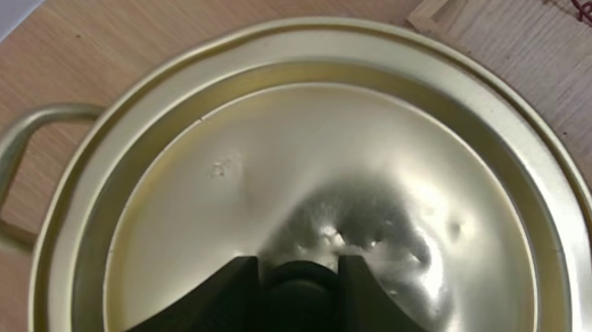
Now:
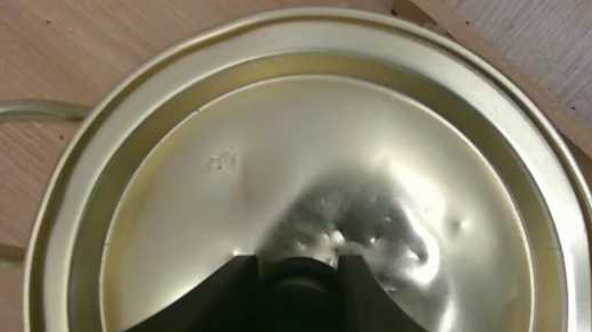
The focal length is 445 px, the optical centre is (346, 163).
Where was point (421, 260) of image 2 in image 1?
[422, 263]
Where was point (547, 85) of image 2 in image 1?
[540, 112]
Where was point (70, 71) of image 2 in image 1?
[96, 82]
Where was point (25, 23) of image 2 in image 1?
[57, 37]
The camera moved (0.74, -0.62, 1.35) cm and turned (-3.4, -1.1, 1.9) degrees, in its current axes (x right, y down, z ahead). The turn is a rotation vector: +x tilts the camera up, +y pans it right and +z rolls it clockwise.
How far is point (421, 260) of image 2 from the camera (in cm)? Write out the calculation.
Same point in image 1: (422, 263)
Lens distortion: small
With the camera's turn undone = (422, 263) rotated by (3.4, 1.1, -1.9) degrees = (433, 233)
Parallax in y = 233 - 260 = -27 px
Pixels from centre = 233 - 163 = 70 px
Depth = (focal length × move down - pixels from centre × move ahead) / parallax = (445 × (-0.62) - 70 × 1.35) / (-27) = (-275.9 - 94.5) / (-27) = -370.4 / (-27) = 13.7 cm
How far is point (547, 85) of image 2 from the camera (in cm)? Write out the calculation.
Same point in image 1: (540, 112)
Lens distortion: small
With the camera's turn undone = (540, 112) rotated by (3.4, 1.1, -1.9) degrees = (550, 78)
Parallax in y = 78 - 85 = -7 px, too small to triangulate
Depth by eye ≈ 19.3 cm
